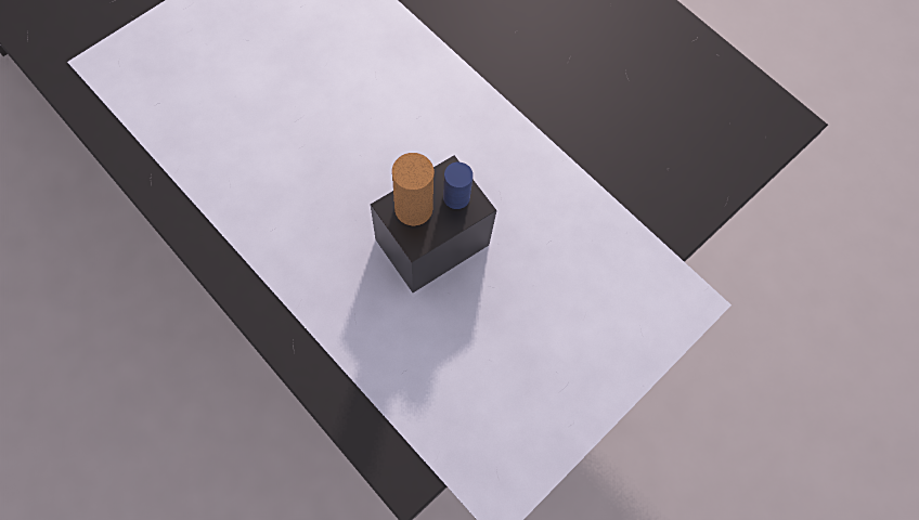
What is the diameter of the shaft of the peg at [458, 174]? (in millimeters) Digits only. 23
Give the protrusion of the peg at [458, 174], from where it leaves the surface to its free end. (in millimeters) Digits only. 41
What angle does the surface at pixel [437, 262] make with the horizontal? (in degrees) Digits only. 90
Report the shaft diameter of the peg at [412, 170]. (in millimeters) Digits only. 33
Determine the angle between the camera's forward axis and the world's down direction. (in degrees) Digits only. 21
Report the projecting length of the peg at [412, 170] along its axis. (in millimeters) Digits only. 68
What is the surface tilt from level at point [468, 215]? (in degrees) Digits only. 0
